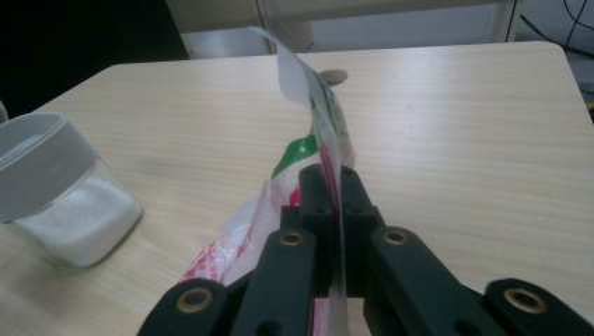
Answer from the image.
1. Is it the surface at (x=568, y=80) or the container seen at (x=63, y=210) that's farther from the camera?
the surface at (x=568, y=80)
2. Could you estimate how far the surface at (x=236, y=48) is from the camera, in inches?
90.9 inches
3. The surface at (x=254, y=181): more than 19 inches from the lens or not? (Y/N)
N
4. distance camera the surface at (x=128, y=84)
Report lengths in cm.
54.7 centimeters
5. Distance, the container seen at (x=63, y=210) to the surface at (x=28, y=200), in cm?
2.3 centimeters
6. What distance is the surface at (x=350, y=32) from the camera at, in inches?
86.9 inches
